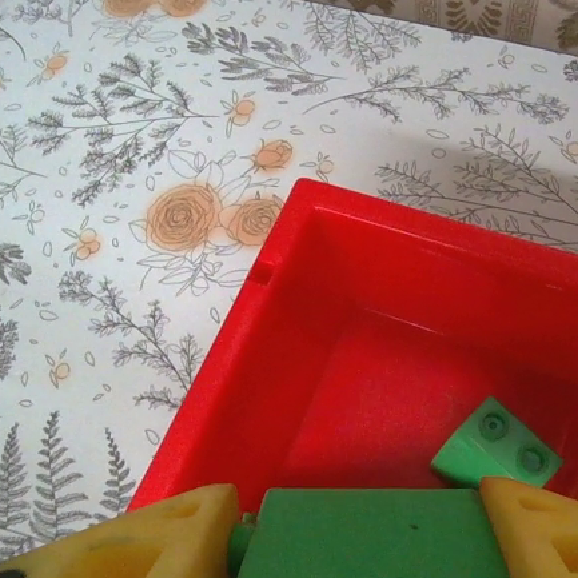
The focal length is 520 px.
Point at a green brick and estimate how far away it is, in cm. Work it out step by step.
Pixel: (367, 559)
Endpoints: (244, 559), (502, 559)
Size in pixels = 502 − 244 = 258 px
Physical size ≈ 3.7 cm
Depth = focal length × physical size ÷ size in pixels = 520 × 3.7 ÷ 258 = 7.5 cm
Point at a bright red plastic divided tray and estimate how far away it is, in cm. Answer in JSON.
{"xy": [382, 315], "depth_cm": 22.3}
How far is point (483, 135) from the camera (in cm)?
25.4
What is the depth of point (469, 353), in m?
0.21
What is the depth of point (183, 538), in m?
0.07
